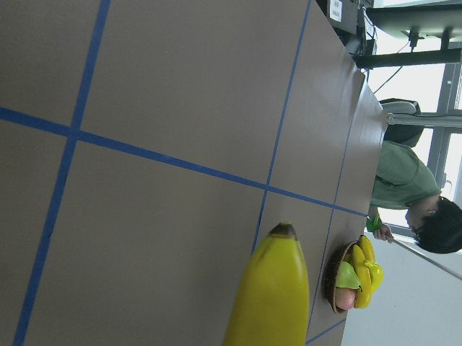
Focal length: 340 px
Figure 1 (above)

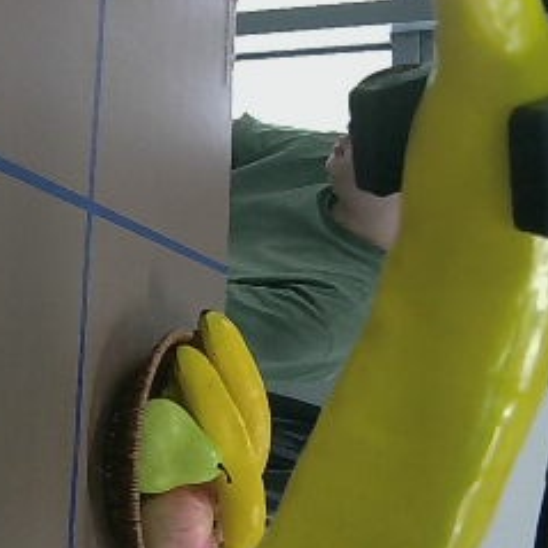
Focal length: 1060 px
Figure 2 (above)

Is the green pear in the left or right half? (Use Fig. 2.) Left.
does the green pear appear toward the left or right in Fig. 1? Right.
